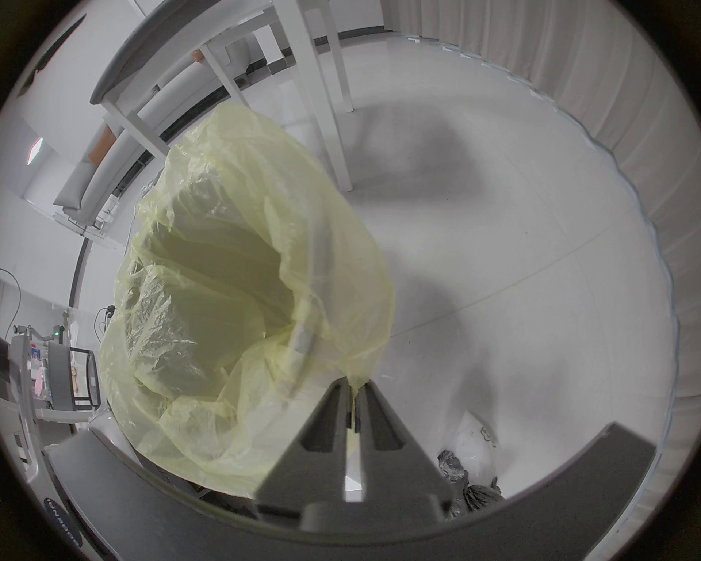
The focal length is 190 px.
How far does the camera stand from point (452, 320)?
282mm

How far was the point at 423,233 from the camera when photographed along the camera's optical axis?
0.332 metres

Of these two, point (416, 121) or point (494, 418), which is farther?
point (416, 121)

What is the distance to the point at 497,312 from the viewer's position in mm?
269

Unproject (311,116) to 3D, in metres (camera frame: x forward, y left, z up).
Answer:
(0.529, 0.135, 0.574)

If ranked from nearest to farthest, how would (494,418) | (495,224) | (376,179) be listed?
1. (494,418)
2. (495,224)
3. (376,179)

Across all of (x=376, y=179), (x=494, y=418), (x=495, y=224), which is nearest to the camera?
(x=494, y=418)

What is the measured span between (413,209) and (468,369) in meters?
0.304

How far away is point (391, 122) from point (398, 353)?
1.940 ft

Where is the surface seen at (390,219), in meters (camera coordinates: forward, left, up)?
(0.353, -0.077, 0.118)

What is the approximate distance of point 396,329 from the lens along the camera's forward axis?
0.297 meters

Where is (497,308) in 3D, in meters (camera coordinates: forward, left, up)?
(0.270, -0.250, -0.048)

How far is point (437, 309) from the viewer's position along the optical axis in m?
0.292

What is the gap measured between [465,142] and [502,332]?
0.465 m

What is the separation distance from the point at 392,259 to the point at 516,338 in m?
0.259

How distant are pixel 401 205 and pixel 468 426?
1.349 ft

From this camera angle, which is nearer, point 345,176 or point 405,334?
point 405,334

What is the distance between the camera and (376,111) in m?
0.472

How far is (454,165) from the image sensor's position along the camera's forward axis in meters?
0.361

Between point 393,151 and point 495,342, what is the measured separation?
0.464m

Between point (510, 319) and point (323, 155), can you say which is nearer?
point (510, 319)

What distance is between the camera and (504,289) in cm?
27.6

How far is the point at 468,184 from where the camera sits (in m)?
0.342
